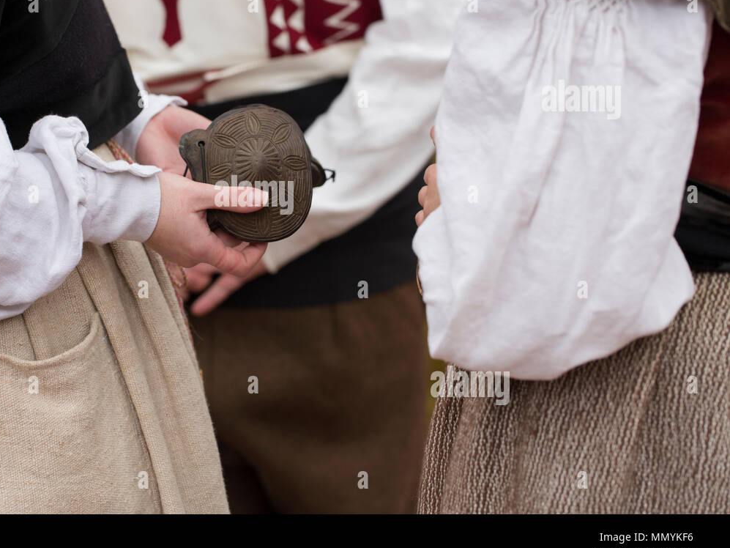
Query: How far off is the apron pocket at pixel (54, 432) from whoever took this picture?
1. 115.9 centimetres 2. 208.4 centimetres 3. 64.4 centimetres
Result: 1
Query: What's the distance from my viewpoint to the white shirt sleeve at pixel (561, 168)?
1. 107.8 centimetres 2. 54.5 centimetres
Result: 1
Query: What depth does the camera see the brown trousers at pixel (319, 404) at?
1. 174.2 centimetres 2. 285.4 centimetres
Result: 1
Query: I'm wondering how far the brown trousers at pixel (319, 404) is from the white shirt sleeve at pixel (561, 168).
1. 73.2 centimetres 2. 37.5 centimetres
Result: 1
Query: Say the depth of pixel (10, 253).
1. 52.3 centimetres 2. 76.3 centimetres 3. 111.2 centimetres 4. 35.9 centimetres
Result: 3
